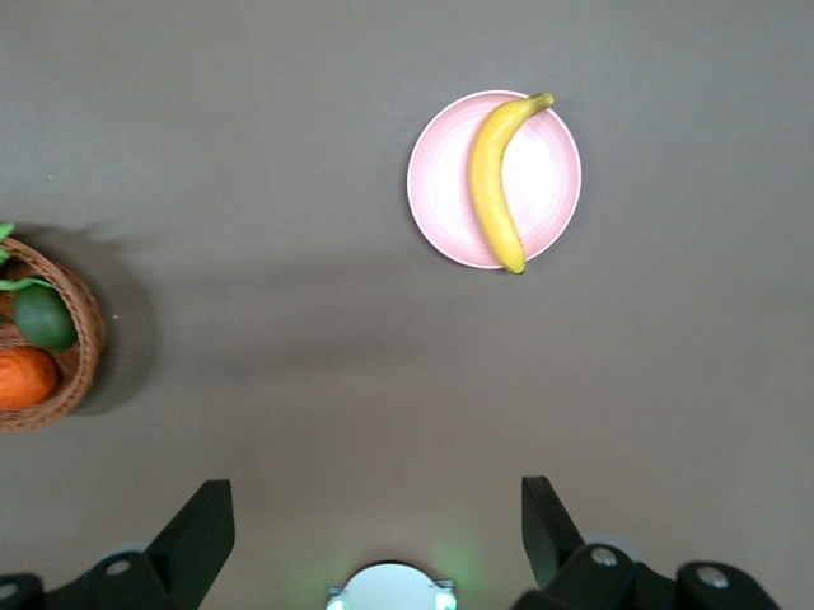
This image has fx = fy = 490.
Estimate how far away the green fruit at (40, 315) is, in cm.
52.5
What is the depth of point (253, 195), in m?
0.58
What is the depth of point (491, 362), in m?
0.64
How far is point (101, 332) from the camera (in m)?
0.59
